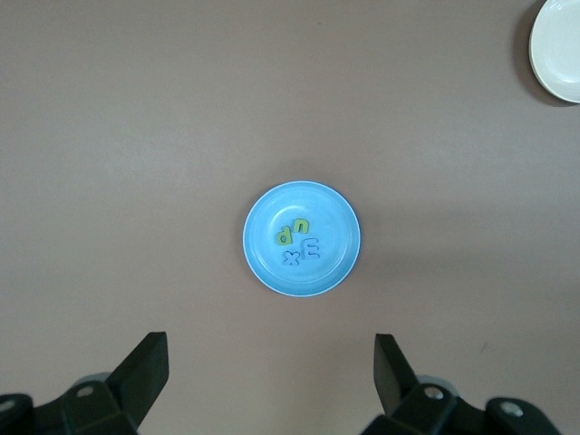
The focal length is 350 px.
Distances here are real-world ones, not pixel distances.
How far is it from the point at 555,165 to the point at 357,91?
383 millimetres

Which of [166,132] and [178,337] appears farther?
[178,337]

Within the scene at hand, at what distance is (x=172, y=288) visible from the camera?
62.4cm

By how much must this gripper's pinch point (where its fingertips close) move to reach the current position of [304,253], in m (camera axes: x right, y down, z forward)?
(0.032, -0.006, 0.456)

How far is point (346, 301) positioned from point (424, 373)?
20.9 centimetres

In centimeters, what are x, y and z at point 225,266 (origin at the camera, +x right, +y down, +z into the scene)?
(-12.0, 8.1, 62.3)

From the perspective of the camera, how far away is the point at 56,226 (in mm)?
603

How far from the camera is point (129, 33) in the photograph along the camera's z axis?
572 millimetres

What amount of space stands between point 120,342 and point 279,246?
1.108 feet

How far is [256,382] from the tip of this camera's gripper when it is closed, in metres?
0.544

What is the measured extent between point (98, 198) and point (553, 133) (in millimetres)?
807

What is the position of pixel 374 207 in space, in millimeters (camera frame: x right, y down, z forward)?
(145, -25, 622)

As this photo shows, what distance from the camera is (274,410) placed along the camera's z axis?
2.159 ft

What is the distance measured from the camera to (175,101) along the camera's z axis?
0.588 metres

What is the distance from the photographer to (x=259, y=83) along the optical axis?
1.937 ft

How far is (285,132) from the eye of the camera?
0.602 m

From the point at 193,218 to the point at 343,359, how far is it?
0.374 m

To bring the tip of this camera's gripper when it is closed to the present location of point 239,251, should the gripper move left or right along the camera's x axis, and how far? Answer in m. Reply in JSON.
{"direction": "left", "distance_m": 0.084}

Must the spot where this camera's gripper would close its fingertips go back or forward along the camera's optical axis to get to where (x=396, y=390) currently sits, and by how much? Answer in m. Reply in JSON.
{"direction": "back", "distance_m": 0.046}

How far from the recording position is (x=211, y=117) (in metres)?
0.594

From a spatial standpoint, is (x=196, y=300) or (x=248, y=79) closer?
(x=248, y=79)

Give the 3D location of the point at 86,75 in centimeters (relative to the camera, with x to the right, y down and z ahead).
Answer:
(-34.2, -24.2, 57.7)

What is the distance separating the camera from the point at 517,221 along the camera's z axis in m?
0.636

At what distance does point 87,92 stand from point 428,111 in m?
0.578
